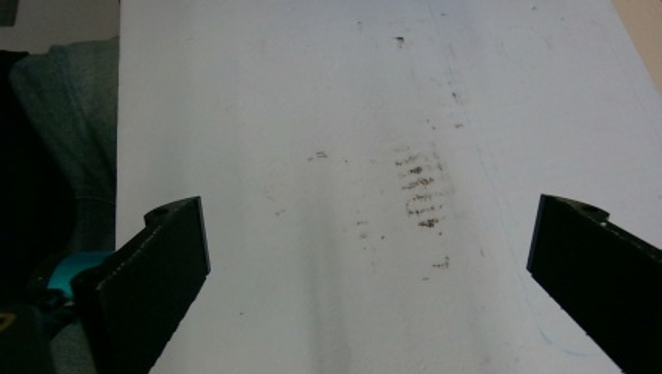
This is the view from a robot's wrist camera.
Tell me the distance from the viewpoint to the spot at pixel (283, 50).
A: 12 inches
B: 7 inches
A
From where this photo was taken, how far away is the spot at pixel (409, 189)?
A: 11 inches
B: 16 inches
A
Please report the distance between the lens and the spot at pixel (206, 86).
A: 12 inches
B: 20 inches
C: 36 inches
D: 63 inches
A
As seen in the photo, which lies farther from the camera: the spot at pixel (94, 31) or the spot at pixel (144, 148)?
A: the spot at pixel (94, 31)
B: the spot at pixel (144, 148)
A
